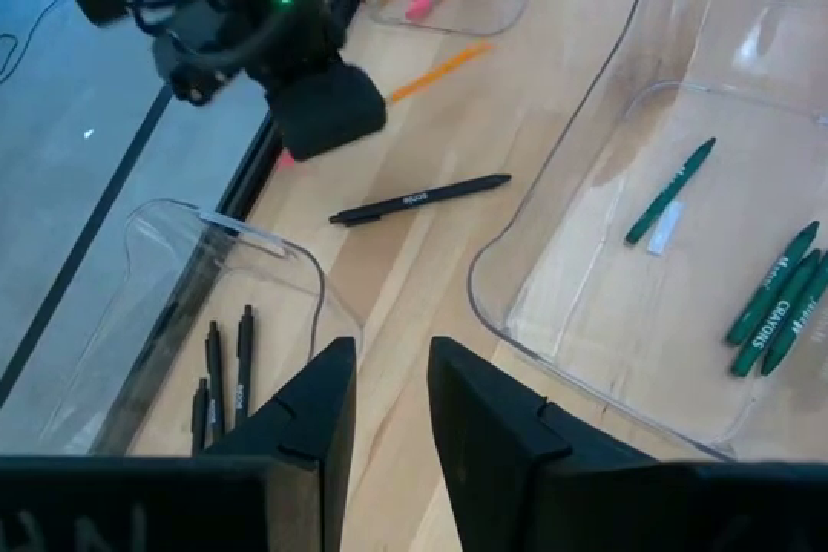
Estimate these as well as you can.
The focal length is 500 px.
### Looking at this frame, how far are the fingertips from the pen bin at (614, 313)? [cm] Just the number.
27

